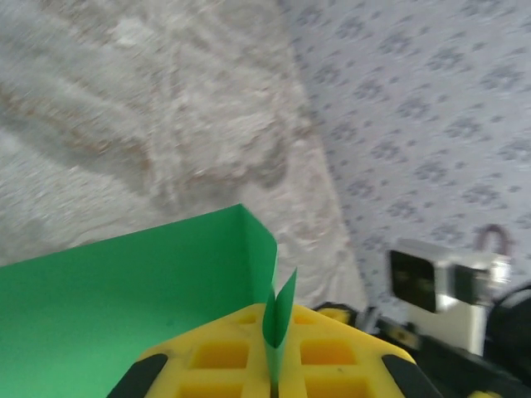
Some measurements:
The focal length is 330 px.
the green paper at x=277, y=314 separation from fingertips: 1.4 centimetres
